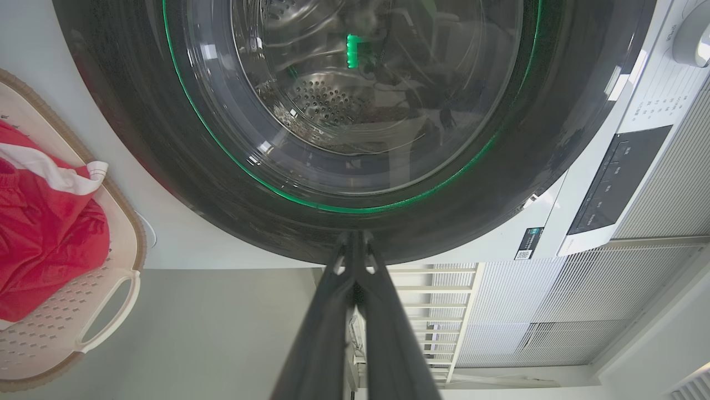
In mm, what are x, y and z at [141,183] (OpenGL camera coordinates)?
(-274, 14, -337)

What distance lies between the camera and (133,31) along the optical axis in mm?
212

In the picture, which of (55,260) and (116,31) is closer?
(116,31)

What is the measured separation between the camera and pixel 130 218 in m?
0.356

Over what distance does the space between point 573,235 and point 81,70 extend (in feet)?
1.959

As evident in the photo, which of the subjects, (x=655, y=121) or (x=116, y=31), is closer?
(x=116, y=31)

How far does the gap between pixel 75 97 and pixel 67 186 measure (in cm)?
10.2

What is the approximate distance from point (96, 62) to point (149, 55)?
4.5 centimetres

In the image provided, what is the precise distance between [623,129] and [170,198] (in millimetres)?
549

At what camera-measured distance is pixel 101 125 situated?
29.4cm

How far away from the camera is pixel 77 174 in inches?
11.87

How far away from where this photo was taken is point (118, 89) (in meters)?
0.232

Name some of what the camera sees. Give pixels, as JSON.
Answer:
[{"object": "steel drum", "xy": [326, 100]}, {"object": "railing", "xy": [472, 296]}]

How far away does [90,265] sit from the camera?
341mm

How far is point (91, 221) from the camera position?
32.7 centimetres

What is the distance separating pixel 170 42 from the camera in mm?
228

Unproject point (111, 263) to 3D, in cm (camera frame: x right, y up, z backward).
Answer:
(-33.5, -9.5, -35.8)
